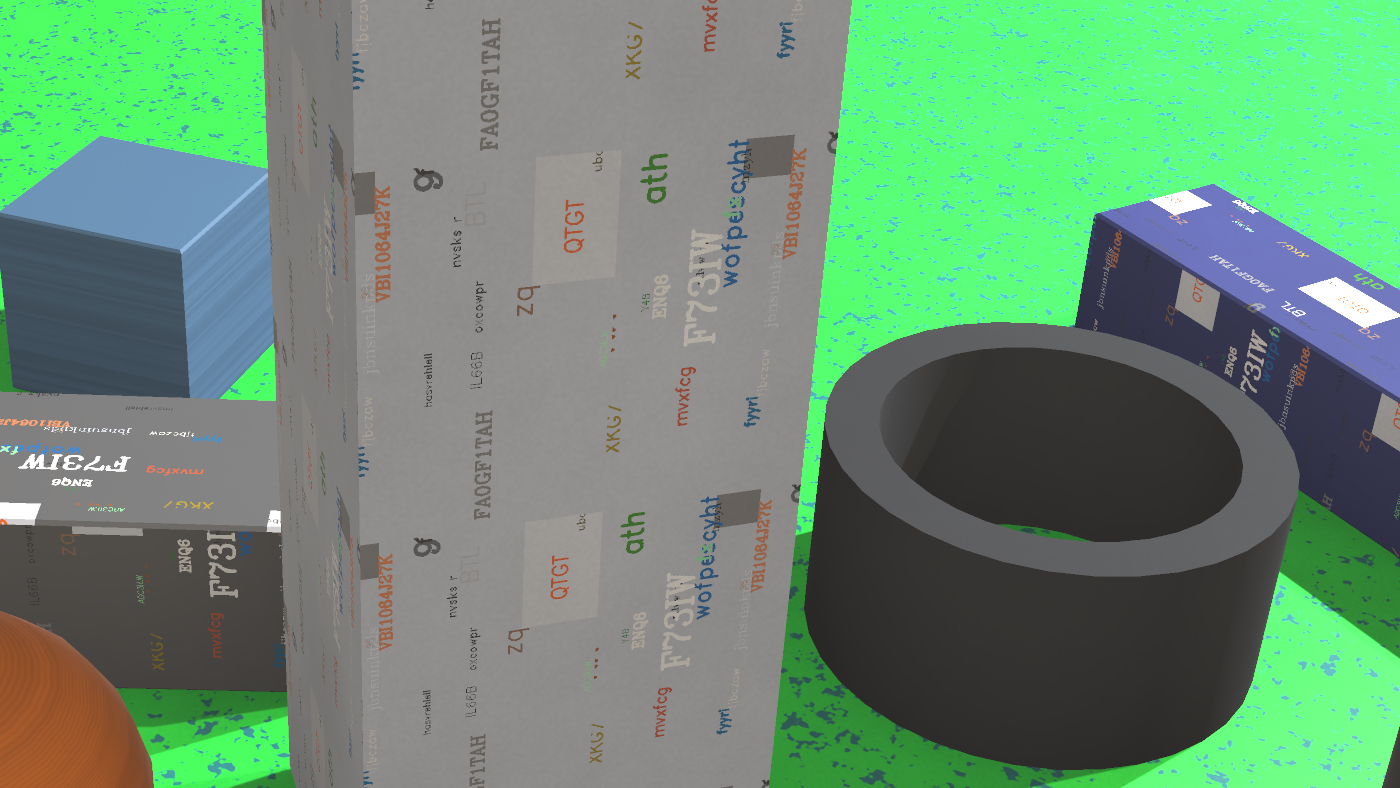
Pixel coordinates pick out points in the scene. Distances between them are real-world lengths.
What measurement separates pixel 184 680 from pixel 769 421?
16.9 cm

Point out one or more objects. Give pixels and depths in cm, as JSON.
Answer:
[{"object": "block", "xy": [138, 274], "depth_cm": 52.2}]

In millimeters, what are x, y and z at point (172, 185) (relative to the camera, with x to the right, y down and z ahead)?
(-128, -50, 543)

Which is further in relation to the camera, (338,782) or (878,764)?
(878,764)

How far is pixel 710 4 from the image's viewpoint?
0.303 m

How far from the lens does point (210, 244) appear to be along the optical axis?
52.9 centimetres

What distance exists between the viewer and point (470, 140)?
0.302 metres

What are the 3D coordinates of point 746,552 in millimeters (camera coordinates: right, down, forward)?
(7, 25, 355)

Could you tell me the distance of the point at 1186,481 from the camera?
49.7 cm

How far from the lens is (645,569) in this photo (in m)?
0.350

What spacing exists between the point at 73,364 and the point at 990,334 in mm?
219

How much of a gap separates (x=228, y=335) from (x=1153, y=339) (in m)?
0.235

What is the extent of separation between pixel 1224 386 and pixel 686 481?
0.191 meters

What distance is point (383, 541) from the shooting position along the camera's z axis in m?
0.330

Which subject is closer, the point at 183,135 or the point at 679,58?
the point at 679,58

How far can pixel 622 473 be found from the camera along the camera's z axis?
33.9cm

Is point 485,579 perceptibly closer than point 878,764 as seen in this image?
Yes

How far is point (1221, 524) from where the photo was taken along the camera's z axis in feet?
1.465
